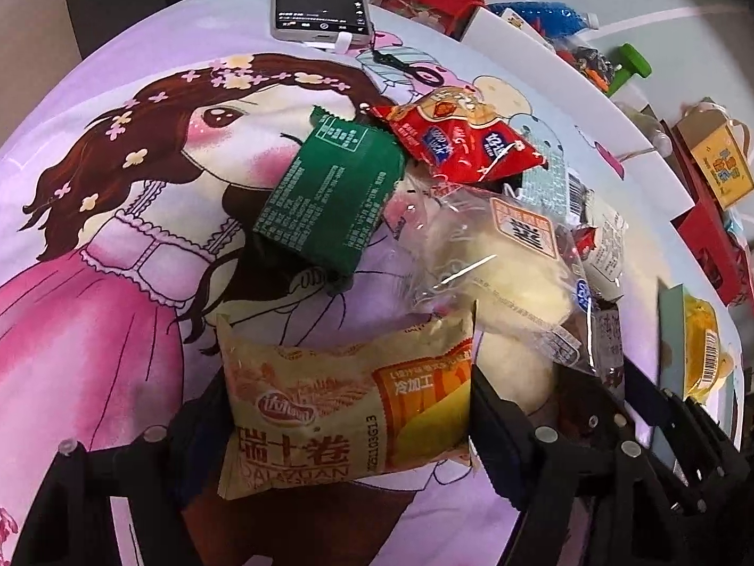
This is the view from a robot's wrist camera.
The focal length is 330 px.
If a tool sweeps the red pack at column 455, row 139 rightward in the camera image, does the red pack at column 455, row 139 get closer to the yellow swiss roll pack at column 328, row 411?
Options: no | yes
no
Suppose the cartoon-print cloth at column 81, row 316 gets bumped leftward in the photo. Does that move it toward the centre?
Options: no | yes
no
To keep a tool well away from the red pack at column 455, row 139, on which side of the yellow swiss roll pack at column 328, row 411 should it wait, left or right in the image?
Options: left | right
left
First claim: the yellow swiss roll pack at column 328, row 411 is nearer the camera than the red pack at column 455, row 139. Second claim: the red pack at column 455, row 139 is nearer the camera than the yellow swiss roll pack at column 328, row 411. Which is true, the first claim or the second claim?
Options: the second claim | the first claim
the first claim
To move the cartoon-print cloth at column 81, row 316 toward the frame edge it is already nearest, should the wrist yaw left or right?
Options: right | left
right
